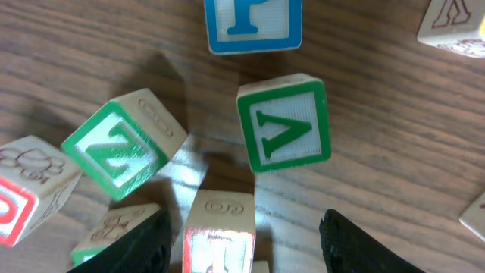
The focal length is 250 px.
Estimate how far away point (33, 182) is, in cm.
9.8
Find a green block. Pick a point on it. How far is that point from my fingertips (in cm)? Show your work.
Where the fingertips would meet: at (241, 224), depth: about 9.5 cm
Green block: at (282, 102), depth: about 8.4 cm
Ahead = object depth - fingertip depth = 8.4 - 9.5 = -1.1 cm
Right of the fingertips: about 1.4 cm
Down from the fingertips: about -4.5 cm
Straight-line distance = sqrt(ahead^2 + right^2 + down^2) = sqrt((-1.1)^2 + 1.4^2 + (-4.5)^2) = 4.8 cm
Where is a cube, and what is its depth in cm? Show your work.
Location: (253, 26)
Opposite edges: (207, 27), (301, 27)
Apparent size = 301 - 207 = 94 px
Actual size: about 2.9 cm
Distance from the camera = focal length * actual size / apparent size = 250 * 2.9 / 94 = 7.7 cm
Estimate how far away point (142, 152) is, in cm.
8.9
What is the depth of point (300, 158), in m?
0.090
